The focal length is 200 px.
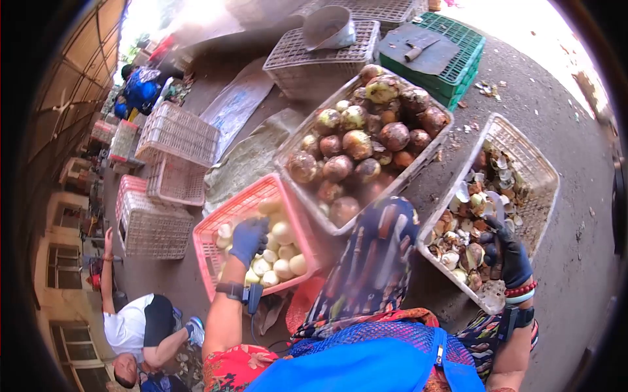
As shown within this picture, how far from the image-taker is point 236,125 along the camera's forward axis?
1148mm

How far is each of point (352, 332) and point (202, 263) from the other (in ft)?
2.368

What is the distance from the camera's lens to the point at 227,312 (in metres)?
0.312

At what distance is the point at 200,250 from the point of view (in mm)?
757

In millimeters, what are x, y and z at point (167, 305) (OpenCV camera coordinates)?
(-1089, 688, 1004)

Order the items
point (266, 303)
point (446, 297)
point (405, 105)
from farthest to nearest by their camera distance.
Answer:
point (266, 303), point (446, 297), point (405, 105)

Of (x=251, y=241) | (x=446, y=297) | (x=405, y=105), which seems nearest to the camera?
(x=251, y=241)

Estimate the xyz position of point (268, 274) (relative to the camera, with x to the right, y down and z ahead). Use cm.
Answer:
(-19.9, 24.9, 72.7)

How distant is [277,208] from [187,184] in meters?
0.917

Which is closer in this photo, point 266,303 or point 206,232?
point 206,232

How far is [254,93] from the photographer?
115.1 cm

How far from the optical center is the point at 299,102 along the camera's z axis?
999 millimetres

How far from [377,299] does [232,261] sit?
0.962 ft

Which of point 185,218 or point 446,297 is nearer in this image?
point 446,297

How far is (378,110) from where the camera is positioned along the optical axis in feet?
1.783

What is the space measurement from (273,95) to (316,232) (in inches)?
36.28

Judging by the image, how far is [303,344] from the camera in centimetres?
35.8

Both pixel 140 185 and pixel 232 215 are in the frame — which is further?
pixel 140 185

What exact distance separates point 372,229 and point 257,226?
25.1 centimetres

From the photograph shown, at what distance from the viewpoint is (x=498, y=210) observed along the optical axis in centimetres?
28.4

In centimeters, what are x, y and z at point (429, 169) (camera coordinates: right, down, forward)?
(44.7, -16.6, 73.5)

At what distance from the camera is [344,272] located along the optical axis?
34.7cm

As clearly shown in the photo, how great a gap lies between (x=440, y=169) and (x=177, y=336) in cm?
175.5
